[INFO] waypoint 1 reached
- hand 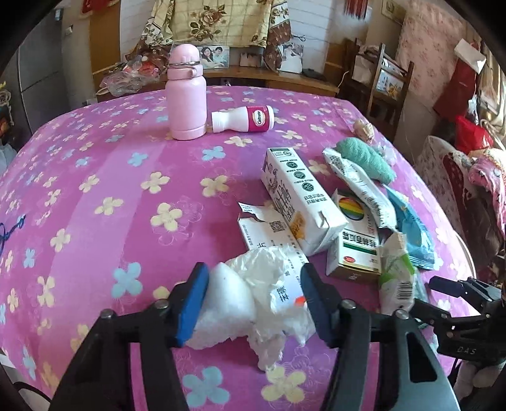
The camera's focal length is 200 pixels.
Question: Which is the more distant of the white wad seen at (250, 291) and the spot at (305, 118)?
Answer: the spot at (305, 118)

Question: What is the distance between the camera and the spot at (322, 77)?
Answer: 123.2cm

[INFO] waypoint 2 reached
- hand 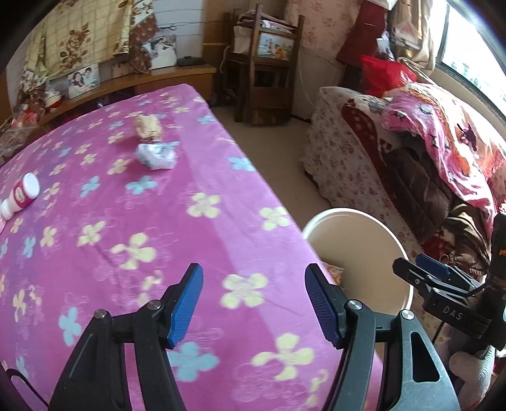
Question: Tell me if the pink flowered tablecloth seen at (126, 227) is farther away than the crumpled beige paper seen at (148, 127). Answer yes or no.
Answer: no

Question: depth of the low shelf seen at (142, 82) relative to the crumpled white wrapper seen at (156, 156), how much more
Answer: 62.8cm

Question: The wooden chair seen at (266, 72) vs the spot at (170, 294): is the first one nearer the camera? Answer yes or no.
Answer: no

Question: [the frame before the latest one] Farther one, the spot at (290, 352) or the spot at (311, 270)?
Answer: the spot at (290, 352)

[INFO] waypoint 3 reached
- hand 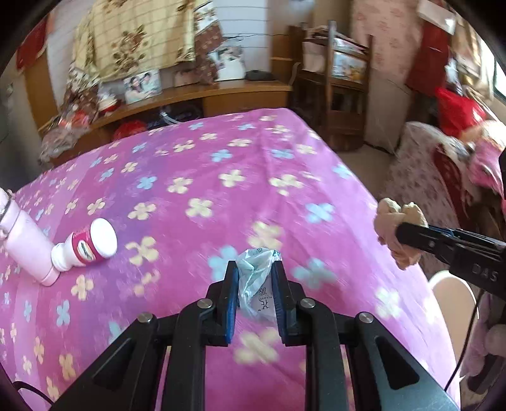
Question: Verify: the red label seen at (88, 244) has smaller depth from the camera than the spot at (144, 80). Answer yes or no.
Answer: yes

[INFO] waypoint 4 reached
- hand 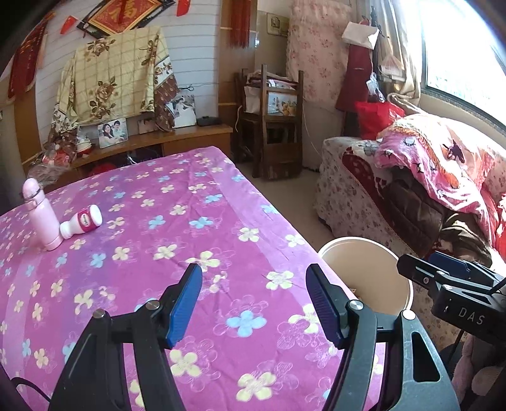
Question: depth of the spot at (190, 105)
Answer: 140.4cm

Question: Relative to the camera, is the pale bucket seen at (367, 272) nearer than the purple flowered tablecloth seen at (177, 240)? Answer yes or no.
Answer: no

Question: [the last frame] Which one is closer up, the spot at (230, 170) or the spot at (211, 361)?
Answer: the spot at (211, 361)

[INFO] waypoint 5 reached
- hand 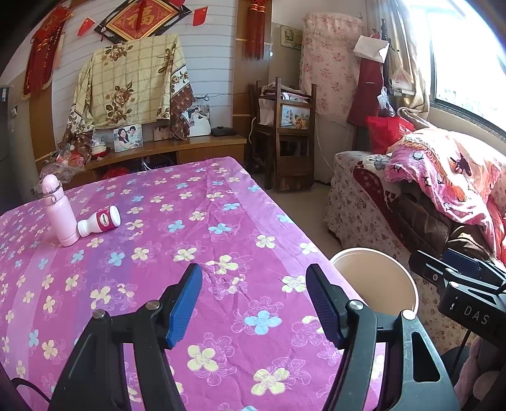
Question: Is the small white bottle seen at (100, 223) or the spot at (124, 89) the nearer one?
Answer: the small white bottle seen at (100, 223)

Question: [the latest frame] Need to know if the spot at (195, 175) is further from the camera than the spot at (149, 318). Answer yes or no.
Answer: yes

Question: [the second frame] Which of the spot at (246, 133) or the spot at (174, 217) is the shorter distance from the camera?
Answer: the spot at (174, 217)

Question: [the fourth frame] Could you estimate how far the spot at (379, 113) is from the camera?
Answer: 74.7cm

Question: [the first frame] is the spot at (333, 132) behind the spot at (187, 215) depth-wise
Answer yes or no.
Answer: yes

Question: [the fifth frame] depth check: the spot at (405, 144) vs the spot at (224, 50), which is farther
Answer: the spot at (224, 50)

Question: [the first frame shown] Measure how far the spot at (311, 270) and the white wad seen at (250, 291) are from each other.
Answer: 3.9cm

